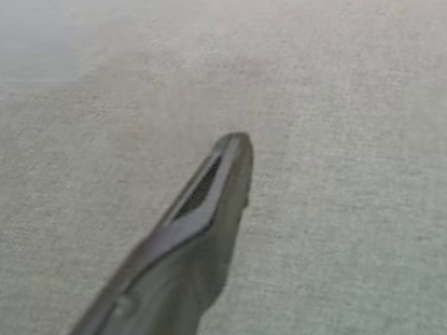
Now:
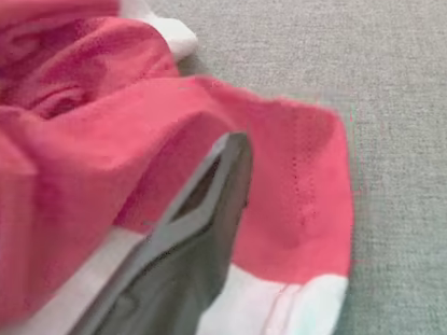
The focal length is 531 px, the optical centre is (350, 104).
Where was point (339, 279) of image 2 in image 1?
out of view
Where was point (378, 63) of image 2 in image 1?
out of view
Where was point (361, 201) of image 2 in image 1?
out of view
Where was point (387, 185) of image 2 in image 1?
out of view
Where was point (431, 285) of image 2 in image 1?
out of view
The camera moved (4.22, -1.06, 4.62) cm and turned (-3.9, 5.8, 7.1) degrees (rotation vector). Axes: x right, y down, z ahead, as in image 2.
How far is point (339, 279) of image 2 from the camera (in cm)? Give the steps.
Same point in image 1: out of view, so can't triangulate
Depth by eye ≈ 14.3 cm
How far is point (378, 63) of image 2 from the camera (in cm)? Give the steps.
Same point in image 1: out of view, so can't triangulate
Depth by eye ≈ 23.1 cm
